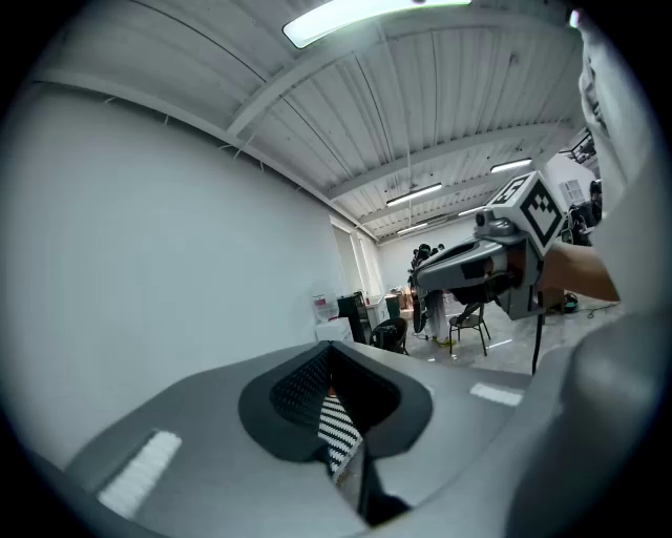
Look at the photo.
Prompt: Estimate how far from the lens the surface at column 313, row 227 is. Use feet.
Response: 7.8

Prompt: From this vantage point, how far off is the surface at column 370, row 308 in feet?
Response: 8.0

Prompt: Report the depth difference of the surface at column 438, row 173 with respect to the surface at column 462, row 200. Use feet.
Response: -4.8

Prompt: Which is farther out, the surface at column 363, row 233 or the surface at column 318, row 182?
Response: surface at column 363, row 233

